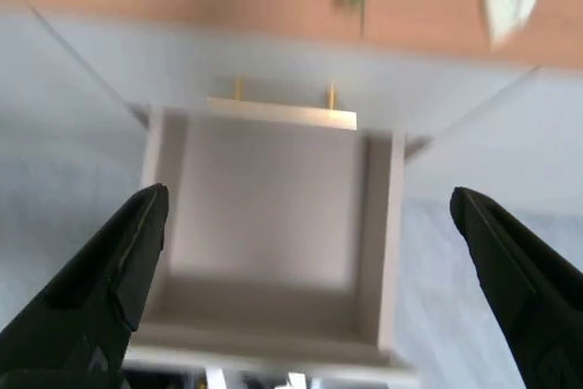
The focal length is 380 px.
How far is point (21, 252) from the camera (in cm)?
98.1
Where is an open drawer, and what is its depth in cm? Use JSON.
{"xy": [268, 219], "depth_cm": 65.9}
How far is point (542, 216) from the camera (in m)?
1.015
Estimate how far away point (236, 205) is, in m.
0.659
